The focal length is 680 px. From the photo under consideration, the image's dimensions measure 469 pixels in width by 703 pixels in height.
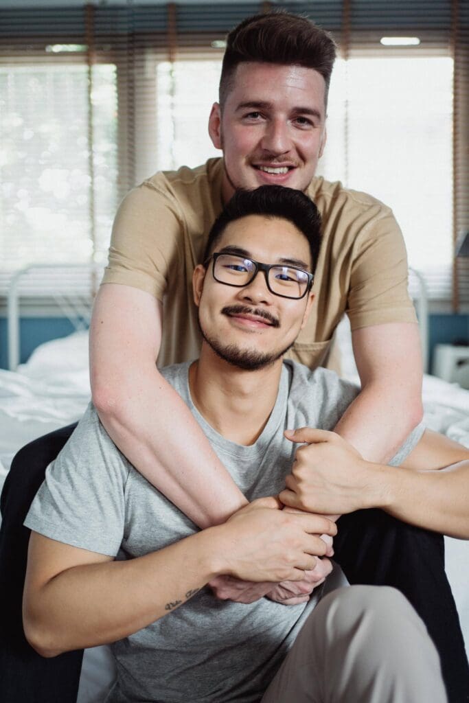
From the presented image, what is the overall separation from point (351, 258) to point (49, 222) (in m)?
3.09

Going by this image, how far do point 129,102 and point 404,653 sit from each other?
12.7ft

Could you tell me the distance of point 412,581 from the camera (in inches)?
39.8

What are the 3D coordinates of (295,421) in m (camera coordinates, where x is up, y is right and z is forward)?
(-0.13, 0.11, 1.25)

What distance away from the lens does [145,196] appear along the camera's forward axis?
145 cm

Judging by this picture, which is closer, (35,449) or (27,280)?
(35,449)

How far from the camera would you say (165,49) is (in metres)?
4.05

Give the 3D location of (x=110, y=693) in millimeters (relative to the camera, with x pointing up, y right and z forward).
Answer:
(-587, -212, 1163)

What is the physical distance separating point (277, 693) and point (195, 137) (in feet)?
11.7

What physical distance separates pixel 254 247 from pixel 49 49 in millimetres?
3477

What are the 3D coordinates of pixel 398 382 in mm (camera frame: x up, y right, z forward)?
(-58, 302, 1245)

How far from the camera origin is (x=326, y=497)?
41.2 inches

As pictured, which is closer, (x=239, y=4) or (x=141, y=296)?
(x=141, y=296)

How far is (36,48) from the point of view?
408 centimetres

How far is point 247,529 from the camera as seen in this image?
100 cm

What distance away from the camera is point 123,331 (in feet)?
3.96

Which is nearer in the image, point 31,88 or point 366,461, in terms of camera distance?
point 366,461

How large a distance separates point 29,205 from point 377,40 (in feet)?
7.51

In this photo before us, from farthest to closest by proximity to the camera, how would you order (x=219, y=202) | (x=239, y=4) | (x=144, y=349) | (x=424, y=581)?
(x=239, y=4) > (x=219, y=202) > (x=144, y=349) > (x=424, y=581)

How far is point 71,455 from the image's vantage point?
43.1 inches

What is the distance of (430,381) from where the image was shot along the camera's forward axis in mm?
2947

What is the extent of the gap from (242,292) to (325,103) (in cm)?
58

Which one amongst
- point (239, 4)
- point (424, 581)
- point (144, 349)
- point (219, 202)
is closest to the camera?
point (424, 581)
